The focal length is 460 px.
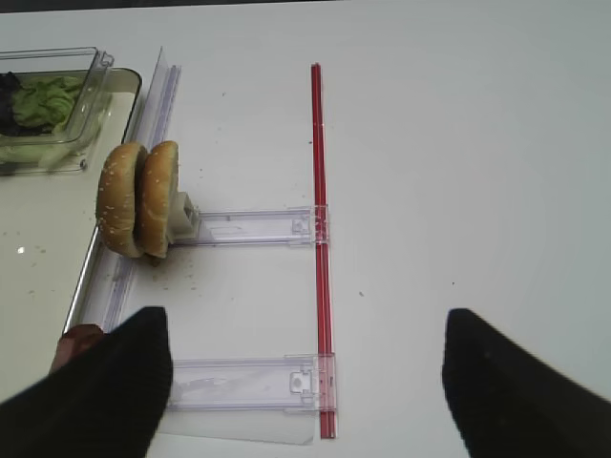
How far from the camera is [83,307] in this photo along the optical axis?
0.371m

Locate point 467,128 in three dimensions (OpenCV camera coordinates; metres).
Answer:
(0.161, -0.087, 0.473)

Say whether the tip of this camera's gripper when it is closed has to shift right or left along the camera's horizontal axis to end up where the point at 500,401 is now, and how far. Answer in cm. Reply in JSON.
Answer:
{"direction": "right", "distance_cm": 3.6}

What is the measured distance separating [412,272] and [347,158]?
13.5cm

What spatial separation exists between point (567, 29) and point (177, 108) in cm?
46.7

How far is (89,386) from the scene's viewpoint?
0.265 ft

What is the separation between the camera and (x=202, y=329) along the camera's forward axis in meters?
0.356

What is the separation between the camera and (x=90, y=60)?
0.497 meters

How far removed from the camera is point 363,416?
0.317 metres

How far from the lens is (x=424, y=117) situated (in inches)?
19.06

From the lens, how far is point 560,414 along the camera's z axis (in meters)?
0.072

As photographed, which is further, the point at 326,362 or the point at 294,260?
the point at 294,260

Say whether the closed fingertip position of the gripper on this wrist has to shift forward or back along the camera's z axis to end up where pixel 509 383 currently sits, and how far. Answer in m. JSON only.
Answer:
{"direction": "back", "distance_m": 0.034}

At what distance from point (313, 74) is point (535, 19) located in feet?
0.937

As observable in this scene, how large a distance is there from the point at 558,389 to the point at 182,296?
32.9 cm

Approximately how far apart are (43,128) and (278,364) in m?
0.333

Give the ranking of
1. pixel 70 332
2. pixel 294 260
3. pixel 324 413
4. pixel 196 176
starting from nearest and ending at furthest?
pixel 70 332, pixel 324 413, pixel 294 260, pixel 196 176

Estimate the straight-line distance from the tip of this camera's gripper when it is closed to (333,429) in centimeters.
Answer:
22.3

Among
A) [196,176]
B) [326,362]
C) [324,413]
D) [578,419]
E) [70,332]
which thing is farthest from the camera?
[196,176]

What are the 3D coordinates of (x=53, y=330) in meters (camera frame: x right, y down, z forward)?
(-0.194, 0.089, 0.359)

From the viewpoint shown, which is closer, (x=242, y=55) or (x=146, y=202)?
(x=146, y=202)

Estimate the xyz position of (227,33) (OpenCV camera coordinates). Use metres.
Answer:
(-0.100, -0.225, 0.583)

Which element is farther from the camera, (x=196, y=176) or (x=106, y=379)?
(x=196, y=176)

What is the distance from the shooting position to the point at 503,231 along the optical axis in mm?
400

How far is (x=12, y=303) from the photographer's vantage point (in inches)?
14.66

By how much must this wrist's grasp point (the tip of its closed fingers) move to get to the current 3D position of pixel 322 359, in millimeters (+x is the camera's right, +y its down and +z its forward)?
(10, 72, 220)

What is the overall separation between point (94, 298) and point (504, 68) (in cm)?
47.7
